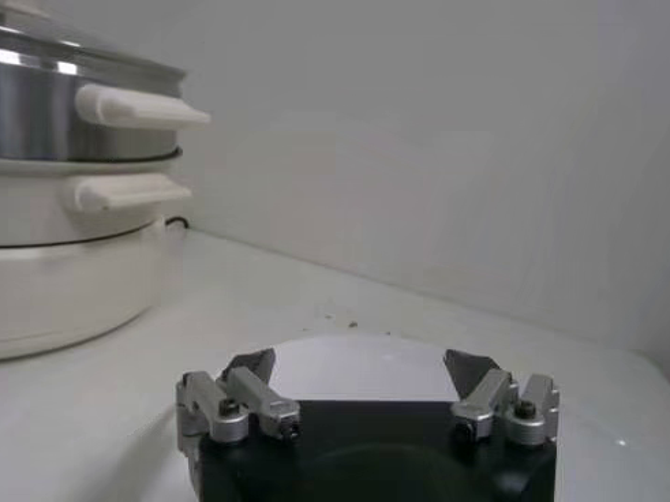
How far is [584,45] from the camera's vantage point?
49.4cm

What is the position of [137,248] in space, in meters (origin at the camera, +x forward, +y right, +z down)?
(0.379, -0.165, -0.002)

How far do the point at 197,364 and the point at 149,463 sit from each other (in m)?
0.108

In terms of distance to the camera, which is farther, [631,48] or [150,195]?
[631,48]

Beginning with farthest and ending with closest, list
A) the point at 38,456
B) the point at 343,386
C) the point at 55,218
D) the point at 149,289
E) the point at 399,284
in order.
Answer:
the point at 399,284
the point at 149,289
the point at 343,386
the point at 55,218
the point at 38,456

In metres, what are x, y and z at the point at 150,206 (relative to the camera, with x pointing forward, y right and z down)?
(0.382, -0.155, -0.037)

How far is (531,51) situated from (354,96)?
21.5 centimetres

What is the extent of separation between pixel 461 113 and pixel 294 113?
0.727 ft

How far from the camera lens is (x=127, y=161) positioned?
33.7cm

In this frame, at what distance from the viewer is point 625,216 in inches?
20.28

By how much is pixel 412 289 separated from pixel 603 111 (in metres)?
0.308

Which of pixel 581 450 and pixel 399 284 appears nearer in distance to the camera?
pixel 581 450

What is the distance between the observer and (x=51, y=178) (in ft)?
0.963

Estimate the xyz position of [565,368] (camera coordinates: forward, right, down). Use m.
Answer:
(0.474, 0.245, 0.125)

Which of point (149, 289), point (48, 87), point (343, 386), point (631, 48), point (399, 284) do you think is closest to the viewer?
point (48, 87)

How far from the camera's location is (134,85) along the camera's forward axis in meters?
0.324

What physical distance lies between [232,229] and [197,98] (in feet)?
0.642

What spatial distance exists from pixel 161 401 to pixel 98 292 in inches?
4.01

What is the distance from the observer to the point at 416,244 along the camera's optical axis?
1.976 ft

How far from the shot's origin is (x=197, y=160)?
679mm

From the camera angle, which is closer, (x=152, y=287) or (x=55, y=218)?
(x=55, y=218)

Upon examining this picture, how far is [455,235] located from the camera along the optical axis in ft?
1.914

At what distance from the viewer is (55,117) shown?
283 millimetres
